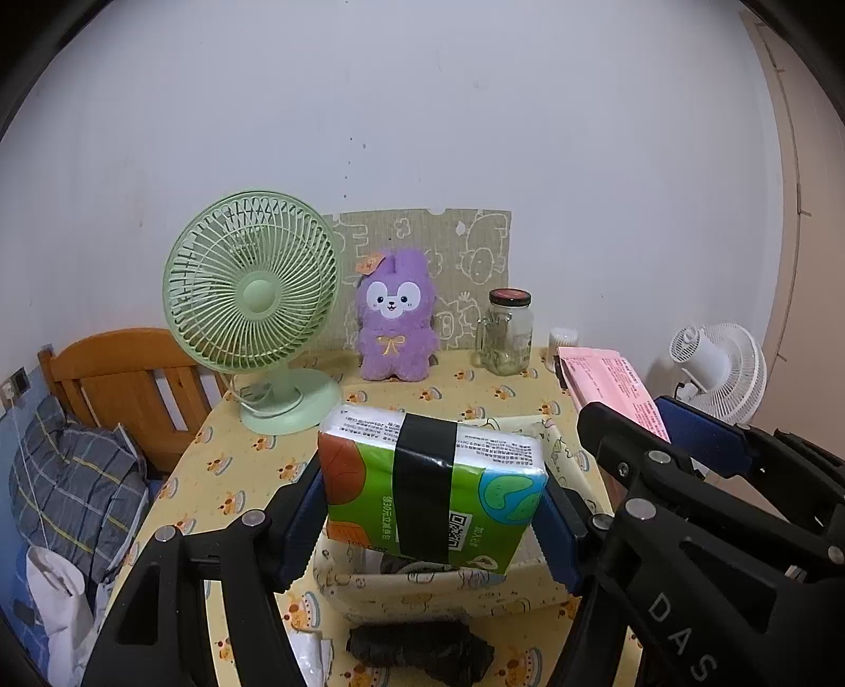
Please work out how wide the purple plush located at 397,340 is.
A. 7.1 centimetres
B. 12.4 centimetres
B

Tell me how far into the scene the purple plush located at 397,340 sits, measured from the camera.
A. 86.4 centimetres
B. 141.7 centimetres
C. 52.7 centimetres
C

The purple plush located at 397,340, length end to end?
A. 53.4 centimetres
B. 34.5 centimetres
C. 22.3 centimetres
C

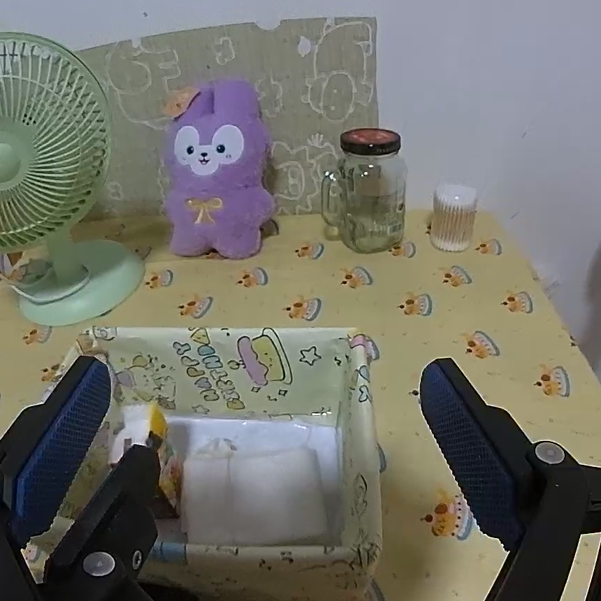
Please work out how wide the purple plush bunny located at 219,203 is.
A. 12.2 centimetres
B. 26.5 centimetres
A

Tell me how far into the scene the cartoon-print fabric bin located at 238,373 sits, measured from the camera.
A. 49.9 centimetres
B. 28.9 centimetres
B

The purple plush bunny located at 219,203, length end to end?
A. 39.7 centimetres
B. 22.5 centimetres
C. 12.7 centimetres
D. 7.2 centimetres
B

